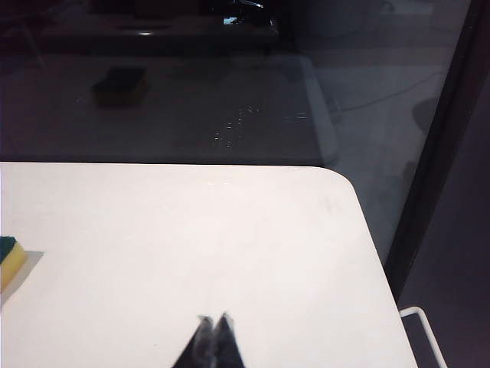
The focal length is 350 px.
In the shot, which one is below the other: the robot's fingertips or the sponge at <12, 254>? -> The robot's fingertips
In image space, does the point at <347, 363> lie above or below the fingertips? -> Below
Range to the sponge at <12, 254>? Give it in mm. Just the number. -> 300
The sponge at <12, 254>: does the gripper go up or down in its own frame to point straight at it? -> down
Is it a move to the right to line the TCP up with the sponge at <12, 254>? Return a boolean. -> False
